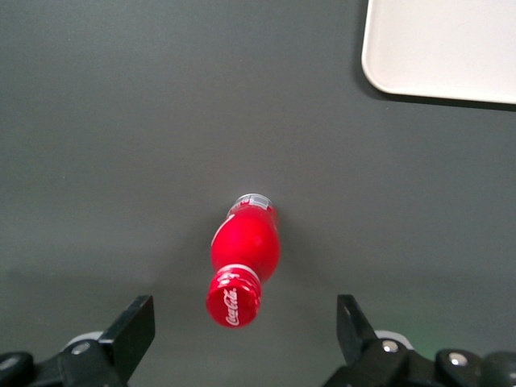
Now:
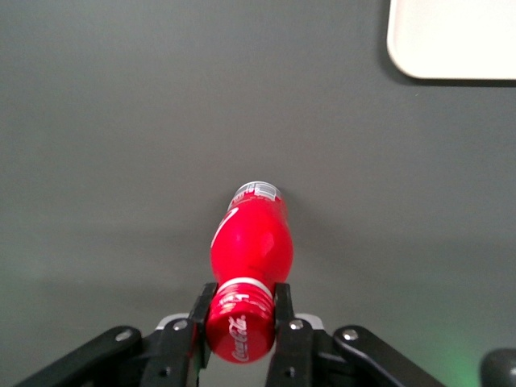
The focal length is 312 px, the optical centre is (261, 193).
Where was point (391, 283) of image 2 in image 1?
[360, 285]
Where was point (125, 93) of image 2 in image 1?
[114, 89]
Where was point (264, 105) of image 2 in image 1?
[247, 109]
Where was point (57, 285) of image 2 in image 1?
[28, 277]
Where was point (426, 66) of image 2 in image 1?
[395, 83]
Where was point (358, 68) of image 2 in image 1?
[335, 80]
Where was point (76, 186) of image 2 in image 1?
[57, 177]
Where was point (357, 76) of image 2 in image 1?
[334, 88]
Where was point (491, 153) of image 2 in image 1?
[451, 165]
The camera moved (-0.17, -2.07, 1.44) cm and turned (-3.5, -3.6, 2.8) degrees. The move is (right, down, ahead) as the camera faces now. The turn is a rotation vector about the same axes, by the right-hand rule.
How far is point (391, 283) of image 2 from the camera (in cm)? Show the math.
Same point in image 1: (360, 285)
Lens distortion: small
Without the rotation = (360, 285) rotated by (3.5, 3.6, -2.8) degrees = (384, 261)
Shift in y = 261 - 283 = -22 px
Pixels from centre = 261 - 193 = 68 px
Depth = (focal length × move down - pixels from centre × move ahead) / shift = (312 × (-2.07) - 68 × 1.44) / (-22) = (-645.84 - 97.92) / (-22) = -743.76 / (-22) = 33.8 cm
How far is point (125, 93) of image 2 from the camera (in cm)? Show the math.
Same point in image 1: (114, 89)
Lens distortion: small
Without the rotation = (114, 89) rotated by (3.5, 3.6, -2.8) degrees = (129, 77)
Shift in y = 77 - 93 = -16 px
Pixels from centre = 77 - 193 = -116 px
Depth = (focal length × move down - pixels from centre × move ahead) / shift = (312 × (-2.07) - (-116) × 1.44) / (-16) = (-645.84 - (-167.04)) / (-16) = -478.8 / (-16) = 29.9 cm
